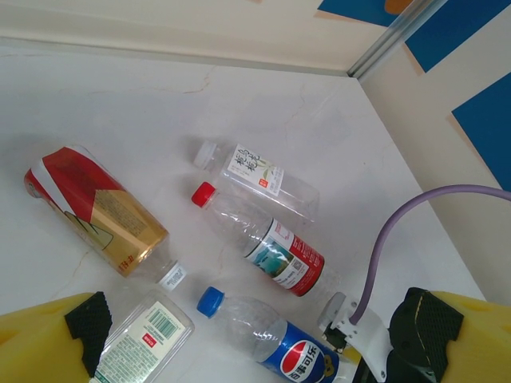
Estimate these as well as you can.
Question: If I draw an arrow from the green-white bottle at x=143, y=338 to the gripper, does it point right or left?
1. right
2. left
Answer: 1.

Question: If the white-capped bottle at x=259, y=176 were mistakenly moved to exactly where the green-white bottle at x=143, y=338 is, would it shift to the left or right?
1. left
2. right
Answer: 1.

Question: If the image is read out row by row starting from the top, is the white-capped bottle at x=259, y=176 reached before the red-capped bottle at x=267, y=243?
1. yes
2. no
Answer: 1.

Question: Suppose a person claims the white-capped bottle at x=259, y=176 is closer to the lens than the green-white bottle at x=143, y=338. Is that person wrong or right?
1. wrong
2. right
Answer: 1.

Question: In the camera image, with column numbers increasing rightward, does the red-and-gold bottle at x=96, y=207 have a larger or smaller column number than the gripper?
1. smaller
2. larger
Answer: 1.

